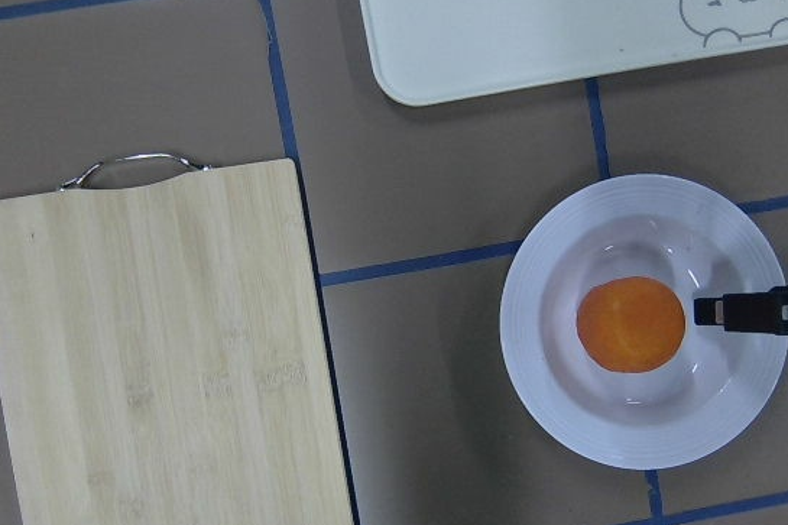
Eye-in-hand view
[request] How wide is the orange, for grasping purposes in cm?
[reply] 7.6 cm
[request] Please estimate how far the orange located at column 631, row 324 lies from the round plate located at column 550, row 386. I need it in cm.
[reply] 8.0 cm
